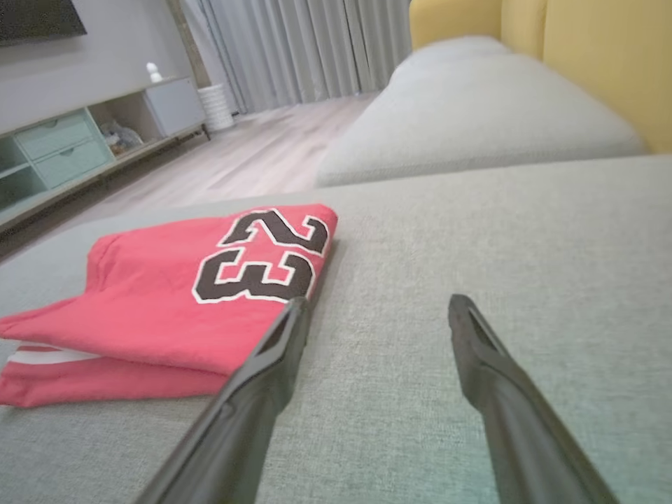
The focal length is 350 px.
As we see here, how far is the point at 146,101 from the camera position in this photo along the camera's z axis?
2.518 m

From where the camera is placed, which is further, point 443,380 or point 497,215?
point 497,215

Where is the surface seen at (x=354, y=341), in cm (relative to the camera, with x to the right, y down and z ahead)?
(1.1, 5.1, 19.2)

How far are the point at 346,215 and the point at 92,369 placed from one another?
217 millimetres

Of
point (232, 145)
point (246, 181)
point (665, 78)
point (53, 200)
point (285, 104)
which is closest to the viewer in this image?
point (665, 78)

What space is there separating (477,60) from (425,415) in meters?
1.349

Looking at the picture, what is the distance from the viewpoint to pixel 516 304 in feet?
0.599

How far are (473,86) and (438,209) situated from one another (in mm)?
669

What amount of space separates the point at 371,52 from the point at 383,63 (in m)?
0.143

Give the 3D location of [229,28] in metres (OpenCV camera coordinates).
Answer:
(-1.007, -2.133, 3.557)

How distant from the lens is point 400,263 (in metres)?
0.240

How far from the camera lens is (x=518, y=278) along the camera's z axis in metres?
0.198

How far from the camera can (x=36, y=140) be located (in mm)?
1869

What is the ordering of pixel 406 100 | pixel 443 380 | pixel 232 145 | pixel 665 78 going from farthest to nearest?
pixel 232 145 → pixel 406 100 → pixel 665 78 → pixel 443 380

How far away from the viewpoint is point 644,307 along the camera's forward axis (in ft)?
0.524

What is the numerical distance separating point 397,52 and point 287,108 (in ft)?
3.894

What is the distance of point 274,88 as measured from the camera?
3.727 m

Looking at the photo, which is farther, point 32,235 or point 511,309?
point 32,235

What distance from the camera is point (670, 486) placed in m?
0.100

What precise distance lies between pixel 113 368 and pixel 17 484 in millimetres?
71

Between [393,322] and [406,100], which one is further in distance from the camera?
[406,100]

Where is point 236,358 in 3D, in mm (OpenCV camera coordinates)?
(-49, 53, 175)

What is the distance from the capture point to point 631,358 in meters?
0.141
